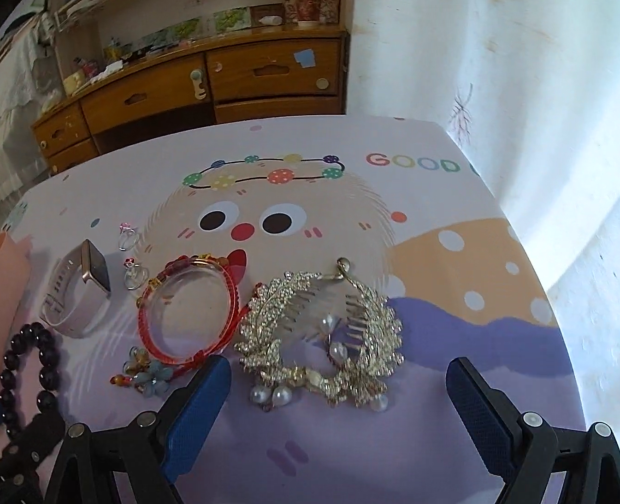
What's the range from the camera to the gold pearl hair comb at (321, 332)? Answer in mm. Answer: Around 127 mm.
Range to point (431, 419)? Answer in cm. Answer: Around 9.7 cm.
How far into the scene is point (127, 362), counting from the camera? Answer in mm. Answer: Around 110 mm.
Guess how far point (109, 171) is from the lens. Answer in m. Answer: Around 0.259 m.
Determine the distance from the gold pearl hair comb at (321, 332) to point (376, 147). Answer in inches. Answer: Around 7.1 in.
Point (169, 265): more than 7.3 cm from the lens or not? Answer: Yes.
